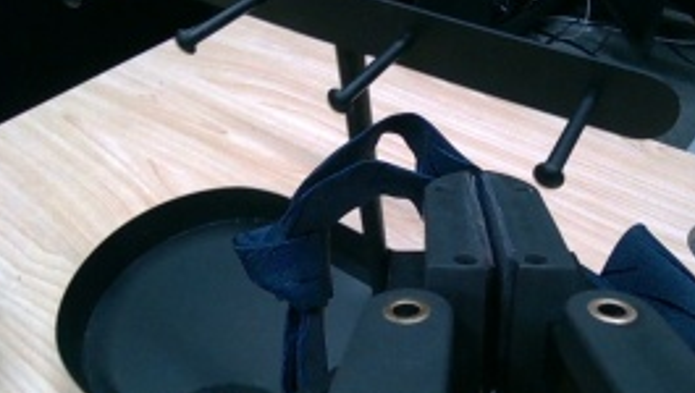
[request] What's the depth to the spot at pixel 434,6?
a. 2513 millimetres
b. 1562 millimetres
c. 4043 millimetres
[reply] b
[request] Please give distance of the spot at pixel 434,6 from the spot at pixel 567,176.
a. 694 millimetres
b. 1273 millimetres
c. 207 millimetres
d. 379 millimetres
[reply] b
[request] What's the distance between the spot at pixel 302,111 and the spot at pixel 670,357?
a. 2085 millimetres
b. 977 millimetres
c. 458 millimetres
[reply] c
[request] Which is nearer to the camera, would you say: the spot at pixel 670,357 or the spot at pixel 232,35?
a. the spot at pixel 232,35
b. the spot at pixel 670,357
[reply] b
[request] i need the depth for the spot at pixel 447,9
a. 13678 millimetres
b. 3212 millimetres
c. 6628 millimetres
d. 1556 millimetres
[reply] d
[request] Is the spot at pixel 567,176 at less than 560 millimetres from the camera?
a. No
b. Yes
[reply] b
